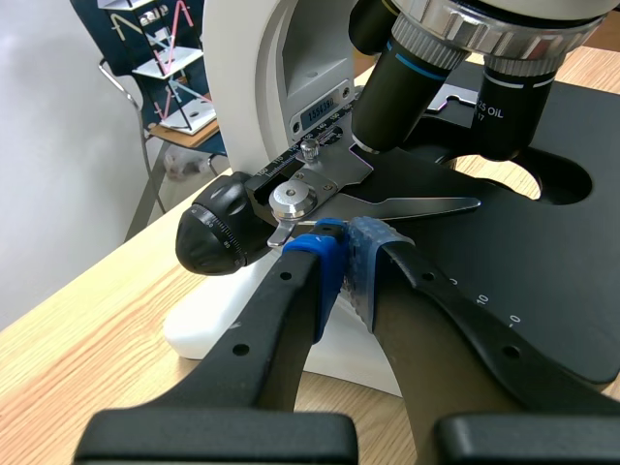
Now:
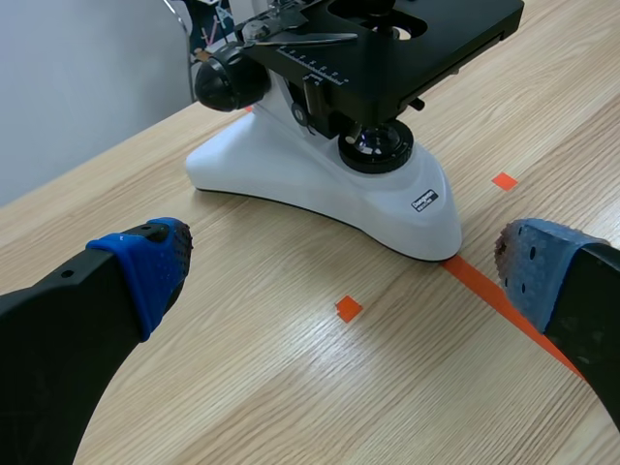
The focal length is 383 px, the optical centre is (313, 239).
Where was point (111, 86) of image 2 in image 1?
[56, 173]
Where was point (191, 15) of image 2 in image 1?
[141, 90]
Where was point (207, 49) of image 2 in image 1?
[162, 124]
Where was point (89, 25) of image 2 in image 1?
[25, 112]
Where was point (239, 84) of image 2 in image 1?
[246, 241]
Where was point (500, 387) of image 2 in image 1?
out of view
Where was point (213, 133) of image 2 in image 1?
hidden
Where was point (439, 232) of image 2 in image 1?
hidden
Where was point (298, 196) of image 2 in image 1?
[339, 371]
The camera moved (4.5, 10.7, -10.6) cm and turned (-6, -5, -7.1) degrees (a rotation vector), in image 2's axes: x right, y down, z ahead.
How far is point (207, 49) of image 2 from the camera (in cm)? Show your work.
In image 1: (162, 124)
Lens distortion: small
Corrected for the turn = (162, 124) rotated by (6, 5, 7.1) degrees = (212, 67)
Parallax in y = 67 − 49 = 18 px
Pixels from centre = 67 − 239 = -172 px
Depth = (focal length × move down − pixels from centre × move ahead) / parallax = (383 × 10.7 − (-172) × (-10.6)) / 18 = (4098.1 − 1823.2) / 18 = 2274.9 / 18 = 126.4 cm
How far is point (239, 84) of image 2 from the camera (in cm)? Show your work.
In image 1: (246, 241)
Lens distortion: small
Corrected for the turn = (246, 241) rotated by (6, 5, 7.1) degrees = (282, 195)
Parallax in y = 195 − 84 = 111 px
Pixels from centre = 195 − 239 = -44 px
Depth = (focal length × move down − pixels from centre × move ahead) / parallax = (383 × 10.7 − (-44) × (-10.6)) / 111 = (4098.1 − 466.4) / 111 = 3631.7 / 111 = 32.7 cm
